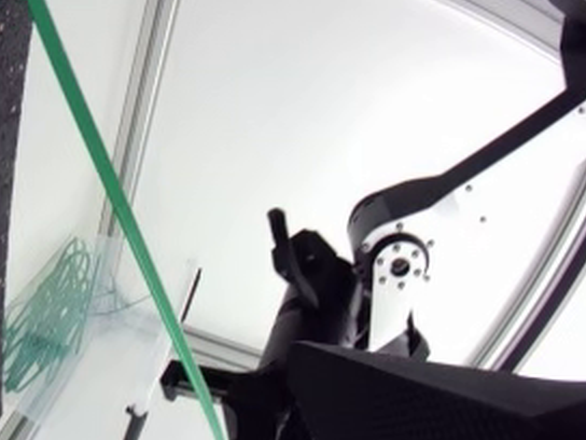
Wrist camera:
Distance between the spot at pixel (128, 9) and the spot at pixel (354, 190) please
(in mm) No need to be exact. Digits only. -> 433
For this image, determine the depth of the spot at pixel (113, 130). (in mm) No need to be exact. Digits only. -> 660
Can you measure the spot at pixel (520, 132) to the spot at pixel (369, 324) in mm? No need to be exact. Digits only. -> 176
